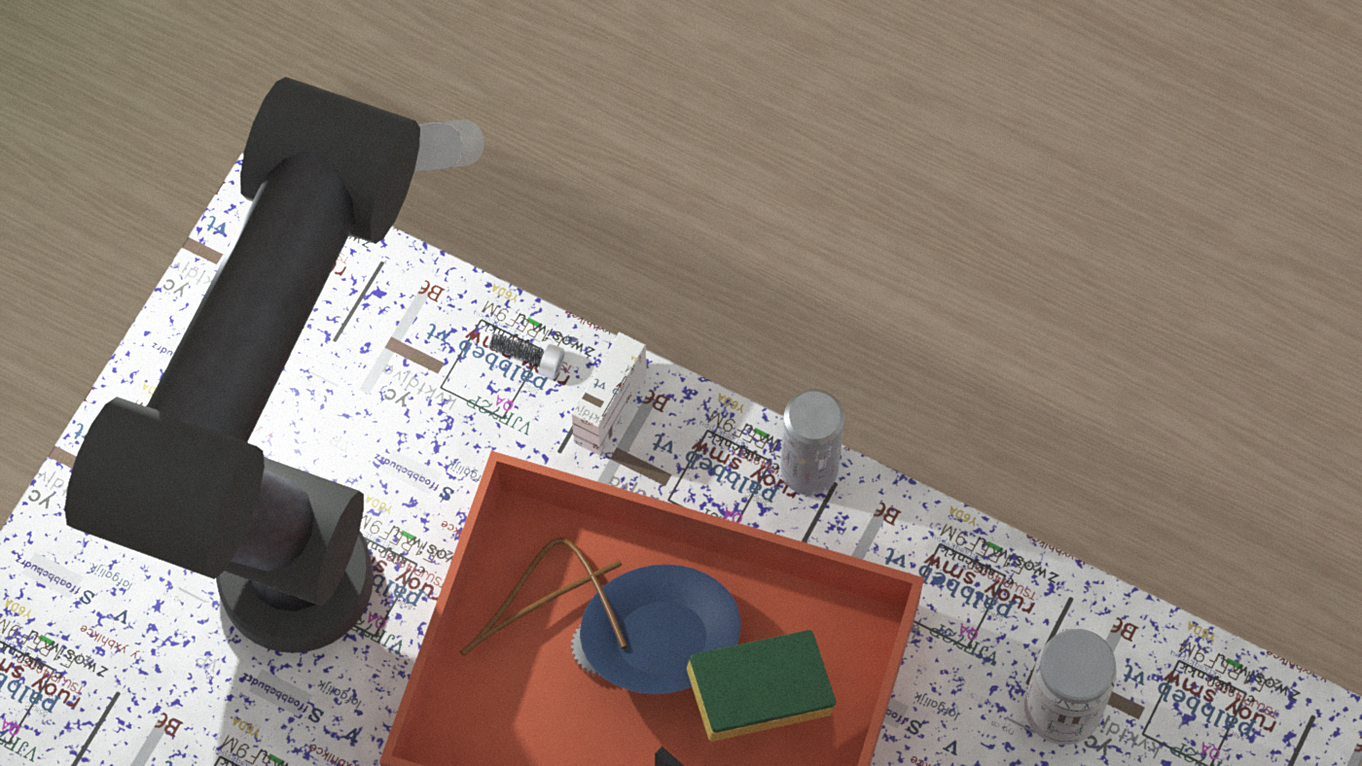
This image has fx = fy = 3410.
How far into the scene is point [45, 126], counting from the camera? About 4.09 m
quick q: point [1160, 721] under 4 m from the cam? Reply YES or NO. YES
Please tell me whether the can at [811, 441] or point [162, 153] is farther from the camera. Point [162, 153]
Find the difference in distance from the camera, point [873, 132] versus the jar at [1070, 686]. About 1.20 m
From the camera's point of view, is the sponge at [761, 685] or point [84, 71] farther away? Point [84, 71]
